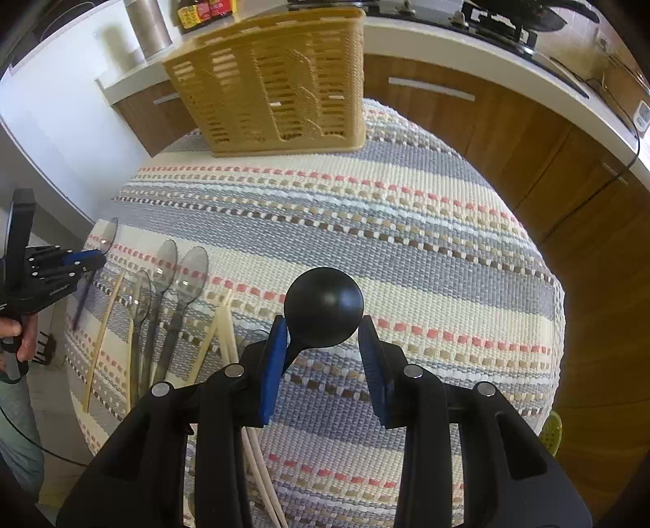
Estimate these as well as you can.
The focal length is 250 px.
(1) The black ladle at pixel (x=324, y=308): less than 52 mm from camera? Answer yes or no.
Solution: No
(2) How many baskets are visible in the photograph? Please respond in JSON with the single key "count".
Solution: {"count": 1}
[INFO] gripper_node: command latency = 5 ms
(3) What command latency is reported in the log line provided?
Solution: The reported command latency is 5 ms.
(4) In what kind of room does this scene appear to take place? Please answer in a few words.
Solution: A kitchen.
(5) In the actual world, the black ladle at pixel (x=324, y=308) is how far from the spot at pixel (x=401, y=93) in mm? No need to be exact.
Solution: 377 mm
(6) How far away does the spot at pixel (x=158, y=184) sit from the point where this was shot in mm? No need to be exact.
Solution: 268 mm
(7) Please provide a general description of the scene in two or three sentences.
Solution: A black gripper reaches over a round table covered with a striped woven cloth, on which lie various utensils and a plastic basket. A second gripper device, held by a person, is visible at the left edge. Wooden cabinets and a pale countertop with a stove are in the background.
